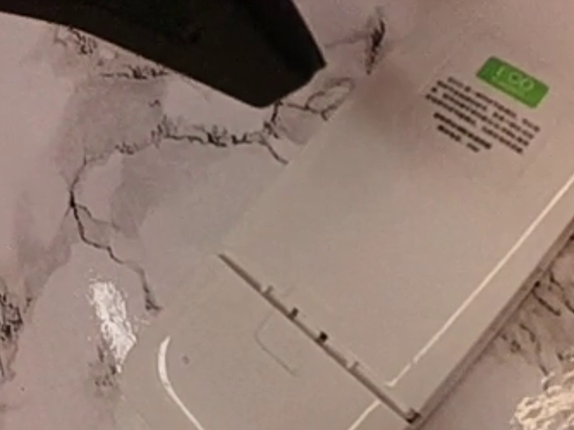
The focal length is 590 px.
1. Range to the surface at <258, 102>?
roughly 8.7 cm
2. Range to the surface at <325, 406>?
roughly 10.3 cm
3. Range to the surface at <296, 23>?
roughly 7.5 cm
